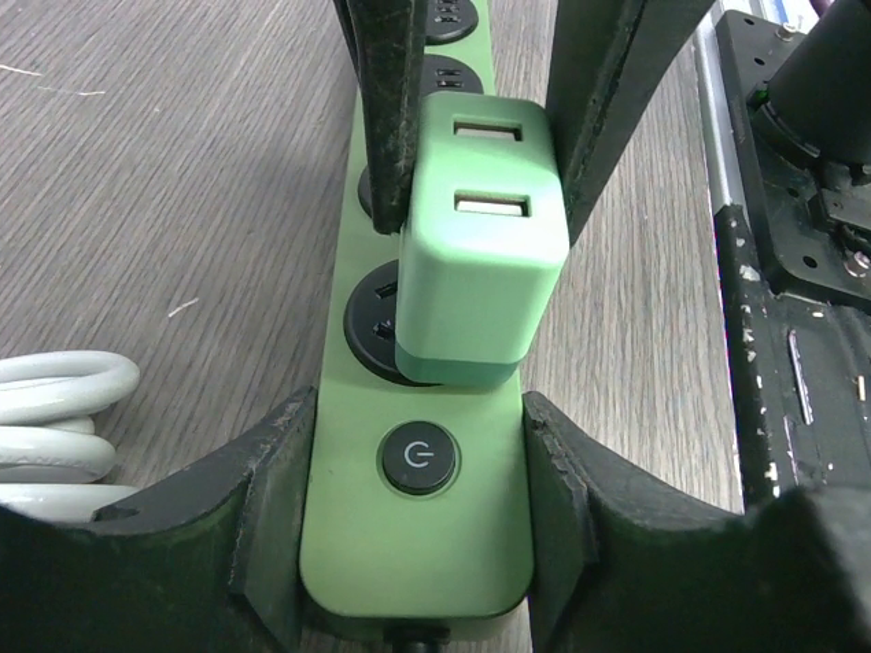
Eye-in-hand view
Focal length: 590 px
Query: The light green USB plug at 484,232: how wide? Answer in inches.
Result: 1.1 inches
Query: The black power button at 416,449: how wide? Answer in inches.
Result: 0.6 inches
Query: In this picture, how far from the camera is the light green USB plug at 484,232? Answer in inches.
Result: 3.7 inches
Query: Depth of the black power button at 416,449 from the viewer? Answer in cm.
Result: 12.2 centimetres
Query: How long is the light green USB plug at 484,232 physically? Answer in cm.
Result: 5.8 centimetres
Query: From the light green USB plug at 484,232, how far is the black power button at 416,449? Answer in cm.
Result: 5.0 centimetres
